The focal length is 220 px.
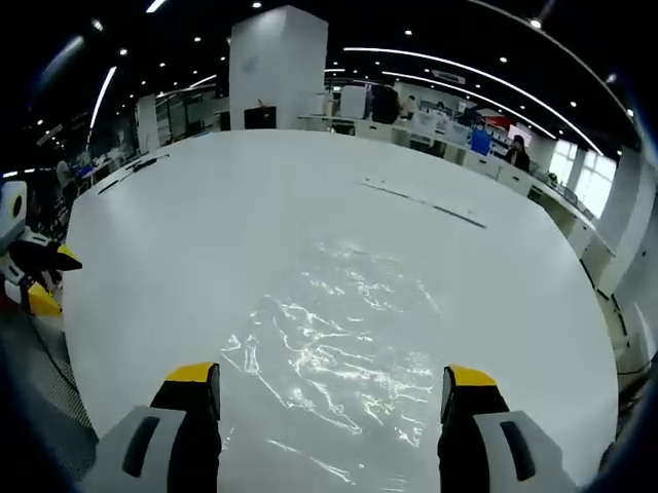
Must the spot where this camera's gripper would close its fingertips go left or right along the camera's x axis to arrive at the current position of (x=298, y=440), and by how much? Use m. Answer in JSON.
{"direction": "left", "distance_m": 0.032}

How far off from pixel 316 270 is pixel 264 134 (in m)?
1.037

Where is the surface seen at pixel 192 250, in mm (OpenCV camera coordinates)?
(-180, -15, 245)

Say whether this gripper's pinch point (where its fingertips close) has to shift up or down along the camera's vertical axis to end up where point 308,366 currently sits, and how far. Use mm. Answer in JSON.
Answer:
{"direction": "down", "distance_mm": 25}

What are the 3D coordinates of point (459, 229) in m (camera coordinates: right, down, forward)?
(0.225, -0.056, 0.327)

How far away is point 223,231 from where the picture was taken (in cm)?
27.7

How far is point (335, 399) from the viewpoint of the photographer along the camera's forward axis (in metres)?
0.133

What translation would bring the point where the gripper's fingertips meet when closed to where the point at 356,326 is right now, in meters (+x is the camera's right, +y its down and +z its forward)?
(0.012, 0.001, 0.055)

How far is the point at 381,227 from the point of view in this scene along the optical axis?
0.307 metres

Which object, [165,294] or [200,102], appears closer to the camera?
[165,294]

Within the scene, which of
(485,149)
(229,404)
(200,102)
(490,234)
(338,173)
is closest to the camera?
(229,404)

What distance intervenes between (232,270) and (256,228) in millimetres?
84

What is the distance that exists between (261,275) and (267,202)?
171 mm

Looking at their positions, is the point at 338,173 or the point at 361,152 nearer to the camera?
the point at 338,173

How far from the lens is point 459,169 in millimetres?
693

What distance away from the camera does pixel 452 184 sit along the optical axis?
0.521 meters

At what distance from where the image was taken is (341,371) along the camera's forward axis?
0.494 ft

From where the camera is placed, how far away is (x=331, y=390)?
0.452 feet

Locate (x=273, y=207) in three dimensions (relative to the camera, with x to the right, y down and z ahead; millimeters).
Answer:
(-89, -86, 331)

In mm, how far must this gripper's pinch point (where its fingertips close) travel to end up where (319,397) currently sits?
46

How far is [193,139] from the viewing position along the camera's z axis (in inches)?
42.46

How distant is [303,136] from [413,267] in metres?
0.884

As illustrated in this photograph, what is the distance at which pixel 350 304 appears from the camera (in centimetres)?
20.0

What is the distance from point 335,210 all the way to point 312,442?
30.6 centimetres

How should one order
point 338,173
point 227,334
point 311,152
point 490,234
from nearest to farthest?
point 227,334 < point 490,234 < point 338,173 < point 311,152

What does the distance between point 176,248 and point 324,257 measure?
0.680 feet
